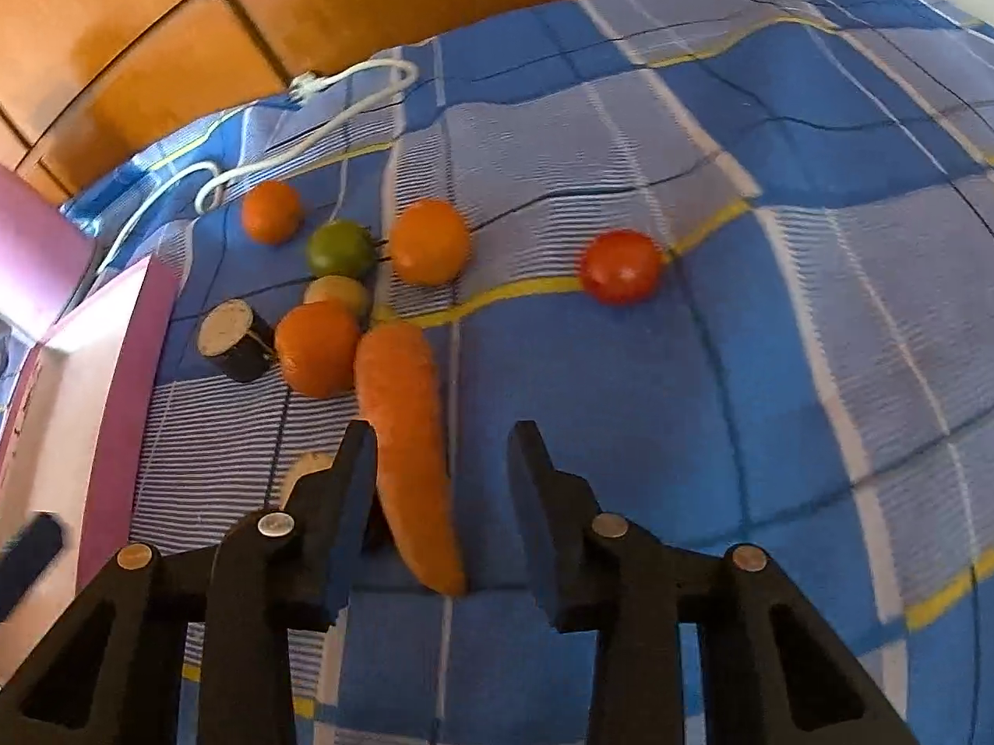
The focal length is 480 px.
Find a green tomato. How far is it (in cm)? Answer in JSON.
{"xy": [340, 249], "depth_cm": 22.6}
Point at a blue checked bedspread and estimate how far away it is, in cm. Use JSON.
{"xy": [842, 382], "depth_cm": 11.3}
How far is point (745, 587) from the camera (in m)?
0.058
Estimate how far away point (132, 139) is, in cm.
47.2
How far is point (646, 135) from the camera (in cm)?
22.1
